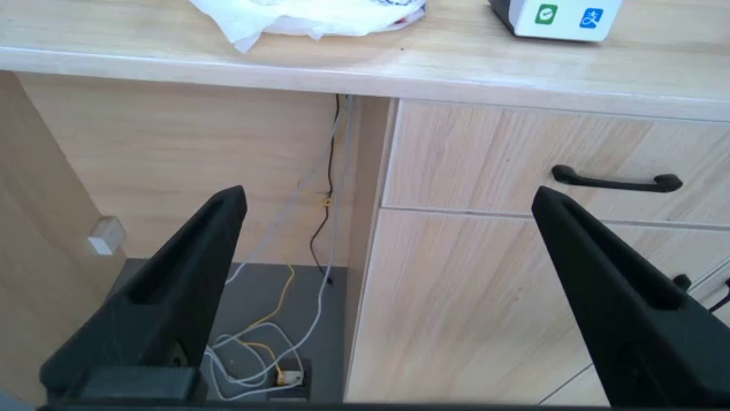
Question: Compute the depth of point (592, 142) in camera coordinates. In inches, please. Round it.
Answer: Roughly 14 inches.

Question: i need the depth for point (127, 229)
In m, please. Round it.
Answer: Roughly 1.19 meters.

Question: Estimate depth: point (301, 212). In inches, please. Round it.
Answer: Roughly 44 inches.

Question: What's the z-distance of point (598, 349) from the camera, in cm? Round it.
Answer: Roughly 10 centimeters.

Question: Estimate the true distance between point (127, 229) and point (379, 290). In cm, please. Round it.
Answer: Roughly 100 centimeters.

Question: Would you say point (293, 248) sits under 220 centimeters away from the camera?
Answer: Yes.

